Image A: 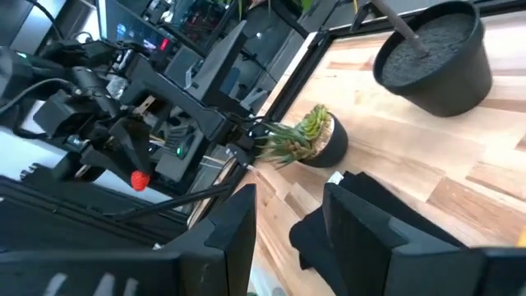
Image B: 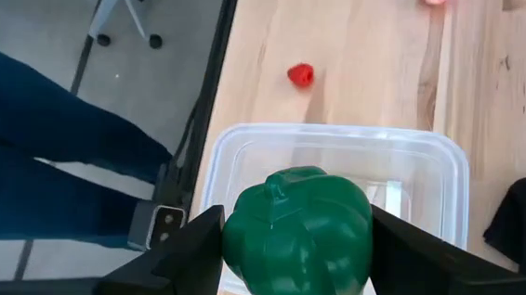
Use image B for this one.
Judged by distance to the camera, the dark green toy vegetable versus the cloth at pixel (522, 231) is closer.
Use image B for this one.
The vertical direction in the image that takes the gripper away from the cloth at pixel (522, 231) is up.
